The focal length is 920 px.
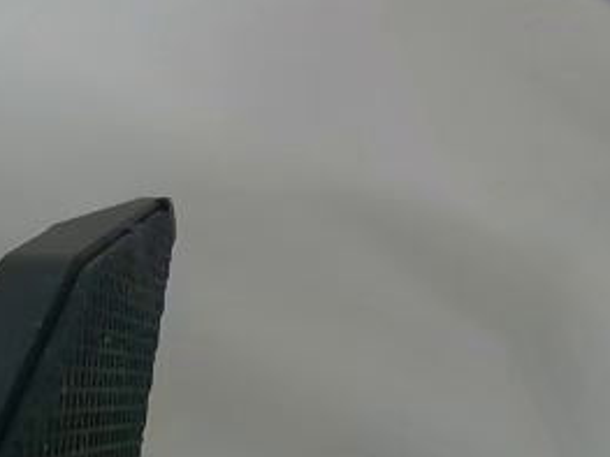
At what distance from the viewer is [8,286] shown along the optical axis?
0.076m

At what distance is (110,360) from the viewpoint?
0.083 m

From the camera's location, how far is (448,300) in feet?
0.538

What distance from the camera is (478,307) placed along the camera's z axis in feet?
0.536

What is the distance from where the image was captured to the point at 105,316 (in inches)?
3.22

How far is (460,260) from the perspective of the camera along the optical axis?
0.556ft

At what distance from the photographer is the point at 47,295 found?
2.92 inches
